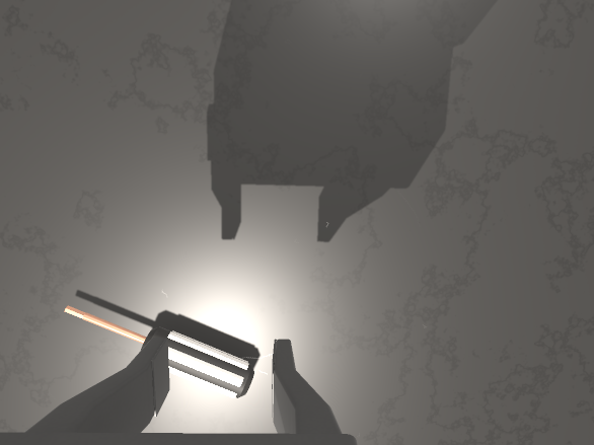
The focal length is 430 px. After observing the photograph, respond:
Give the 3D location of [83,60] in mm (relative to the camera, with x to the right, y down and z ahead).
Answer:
(-106, -81, 218)

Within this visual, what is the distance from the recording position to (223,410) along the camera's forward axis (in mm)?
251

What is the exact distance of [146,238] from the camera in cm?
23.4

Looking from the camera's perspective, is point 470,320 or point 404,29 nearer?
point 404,29

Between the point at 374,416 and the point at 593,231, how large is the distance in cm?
16.0

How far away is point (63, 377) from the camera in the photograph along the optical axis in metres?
0.247

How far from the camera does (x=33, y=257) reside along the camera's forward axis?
23.6cm

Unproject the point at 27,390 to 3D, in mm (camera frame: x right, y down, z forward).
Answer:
(-153, 96, 249)

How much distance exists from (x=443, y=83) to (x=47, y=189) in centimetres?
21.3

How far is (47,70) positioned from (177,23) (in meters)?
0.070

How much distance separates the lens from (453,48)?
217 mm

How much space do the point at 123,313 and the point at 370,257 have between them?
140mm

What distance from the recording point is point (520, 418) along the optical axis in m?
0.252

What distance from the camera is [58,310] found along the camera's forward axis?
0.790ft

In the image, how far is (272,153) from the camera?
0.226 m
